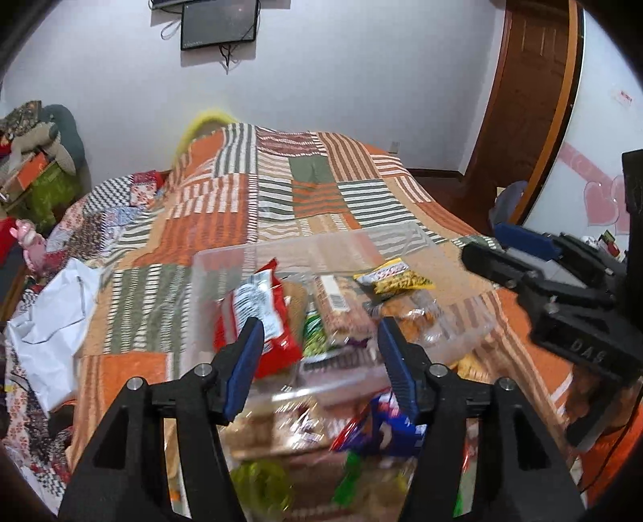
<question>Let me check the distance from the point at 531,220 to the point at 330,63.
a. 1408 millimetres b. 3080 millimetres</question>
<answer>a. 1408 millimetres</answer>
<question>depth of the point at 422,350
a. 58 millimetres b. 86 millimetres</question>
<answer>b. 86 millimetres</answer>
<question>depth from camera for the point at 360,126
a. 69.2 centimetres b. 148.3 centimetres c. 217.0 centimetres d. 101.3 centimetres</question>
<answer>b. 148.3 centimetres</answer>
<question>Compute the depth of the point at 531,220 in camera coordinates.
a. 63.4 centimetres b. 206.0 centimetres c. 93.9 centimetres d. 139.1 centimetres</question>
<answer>c. 93.9 centimetres</answer>
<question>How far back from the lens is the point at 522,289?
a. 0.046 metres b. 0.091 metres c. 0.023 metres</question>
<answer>b. 0.091 metres</answer>
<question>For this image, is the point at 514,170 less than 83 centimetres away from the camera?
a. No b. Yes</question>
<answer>a. No</answer>
